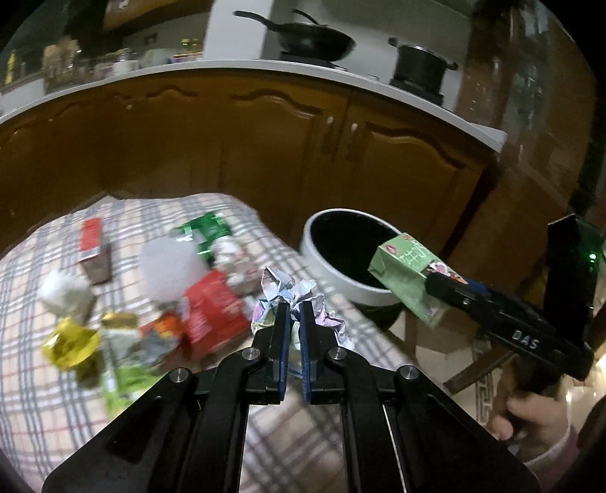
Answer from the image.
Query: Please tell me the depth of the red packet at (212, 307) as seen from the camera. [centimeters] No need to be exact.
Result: About 20 cm
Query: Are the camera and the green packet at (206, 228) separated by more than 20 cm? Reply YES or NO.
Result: YES
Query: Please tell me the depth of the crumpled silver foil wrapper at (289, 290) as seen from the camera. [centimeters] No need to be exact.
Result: About 14 cm
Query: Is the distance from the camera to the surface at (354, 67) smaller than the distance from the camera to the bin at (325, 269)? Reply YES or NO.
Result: NO
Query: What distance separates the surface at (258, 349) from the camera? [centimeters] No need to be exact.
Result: About 8 cm
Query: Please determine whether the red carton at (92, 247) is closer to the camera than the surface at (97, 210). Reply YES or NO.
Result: YES
